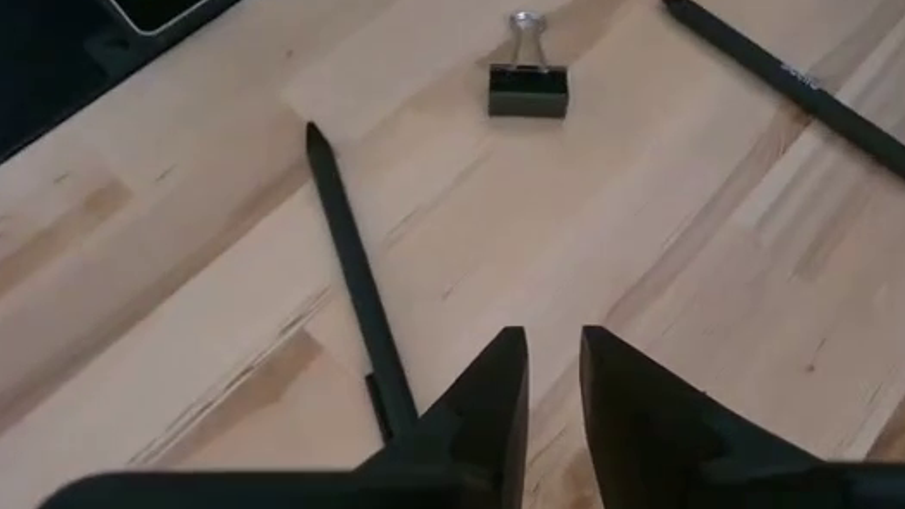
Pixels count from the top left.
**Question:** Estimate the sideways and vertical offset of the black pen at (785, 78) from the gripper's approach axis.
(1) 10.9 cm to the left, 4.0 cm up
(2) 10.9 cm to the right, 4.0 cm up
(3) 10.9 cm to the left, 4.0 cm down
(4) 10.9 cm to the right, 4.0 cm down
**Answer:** 2

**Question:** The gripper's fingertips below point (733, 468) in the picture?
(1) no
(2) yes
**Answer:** 1

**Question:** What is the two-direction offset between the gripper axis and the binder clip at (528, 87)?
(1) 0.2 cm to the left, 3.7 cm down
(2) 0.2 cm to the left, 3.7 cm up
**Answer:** 2

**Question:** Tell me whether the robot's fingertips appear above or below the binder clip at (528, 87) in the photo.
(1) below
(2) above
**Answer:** 1

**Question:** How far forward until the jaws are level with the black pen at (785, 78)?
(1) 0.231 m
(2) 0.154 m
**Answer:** 2

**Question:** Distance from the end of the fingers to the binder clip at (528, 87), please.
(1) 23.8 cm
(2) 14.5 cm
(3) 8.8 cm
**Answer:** 2

